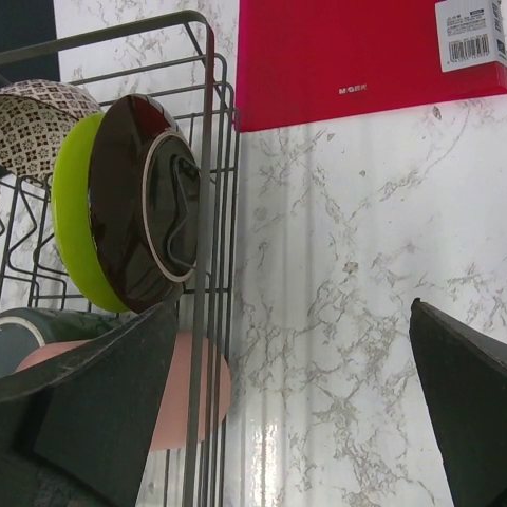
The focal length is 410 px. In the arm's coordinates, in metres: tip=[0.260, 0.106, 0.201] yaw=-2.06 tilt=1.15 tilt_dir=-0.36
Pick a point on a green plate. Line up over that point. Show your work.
Green plate: at (77, 248)
Spot straight below the gripper: (362, 341)
Gap right in the image ≈ -0.156 m
Gap up in the image ≈ 0.053 m
Image right, in the arm's axes = (cos(yaw), sin(yaw)) = (cos(-2.06), sin(-2.06)) = (-0.470, -0.883)
Image up, in the arm's axes = (-sin(yaw), cos(yaw)) = (0.883, -0.470)
Move = gap right × image right + gap up × image up = -0.156 × (-0.470, -0.883) + 0.053 × (0.883, -0.470) = (0.120, 0.113) m
Goal = tip + move = (0.260, 0.106) + (0.120, 0.113) = (0.380, 0.219) m
Distance to move = √(0.120² + 0.113²) = 0.165 m
Lined up before moving (within 0.02 m)? 0.165 ≥ 0.02, so no
